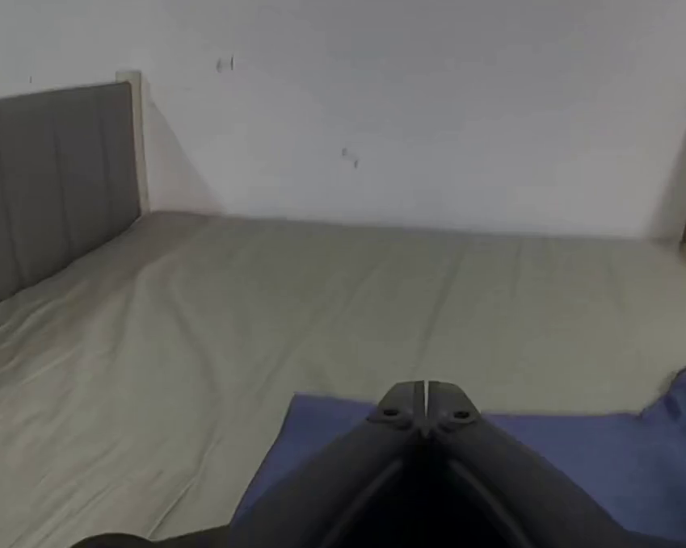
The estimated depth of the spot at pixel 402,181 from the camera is 110.6 centimeters.
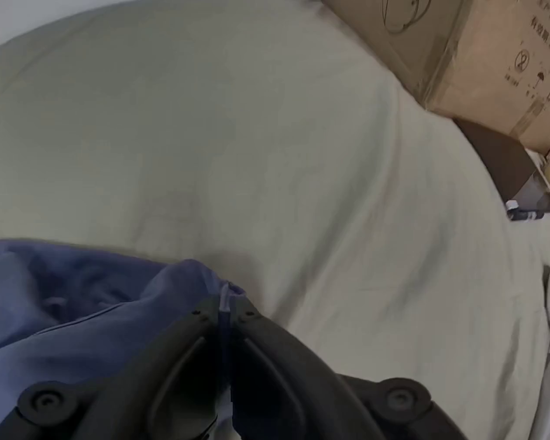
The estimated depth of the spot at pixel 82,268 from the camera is 12.2 centimeters.
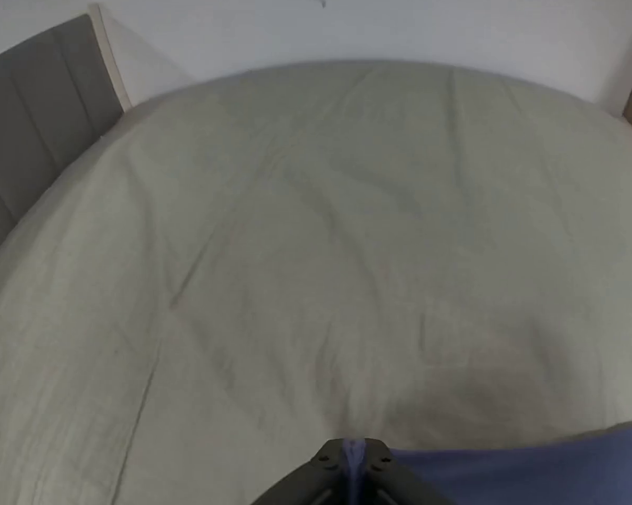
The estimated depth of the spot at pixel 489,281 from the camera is 16.8 centimeters.
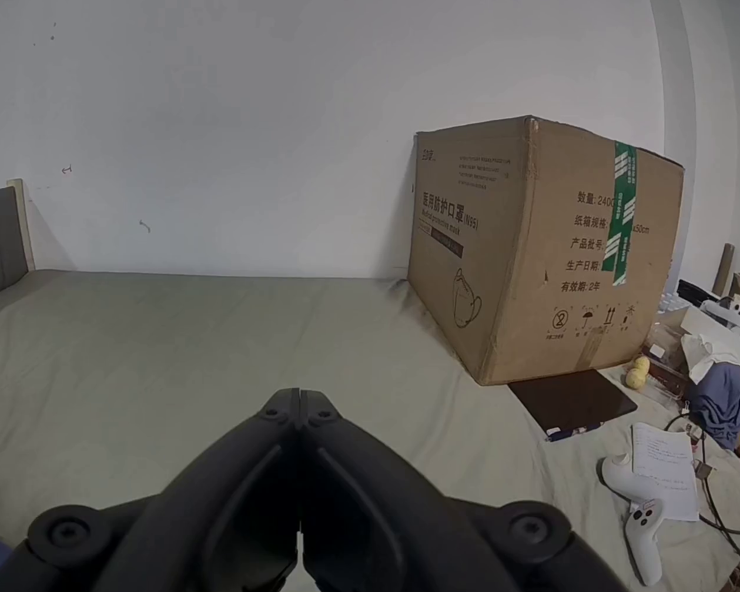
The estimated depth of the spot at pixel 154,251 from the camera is 98.5 centimeters.
